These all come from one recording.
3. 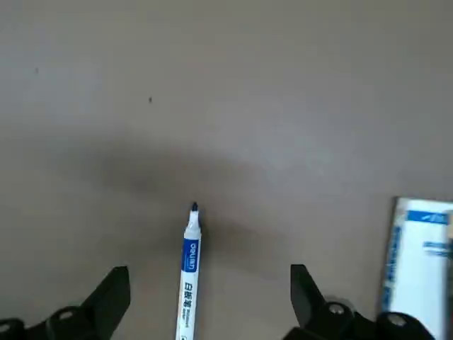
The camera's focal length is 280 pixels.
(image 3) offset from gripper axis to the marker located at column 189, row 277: Left 2.4 centimeters; down 4.3 centimeters
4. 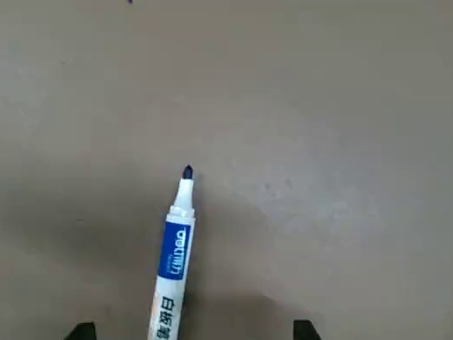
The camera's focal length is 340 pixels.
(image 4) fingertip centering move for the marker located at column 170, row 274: Left 1.5 centimeters; up 1.9 centimeters
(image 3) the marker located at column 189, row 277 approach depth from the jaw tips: 6.9 centimeters
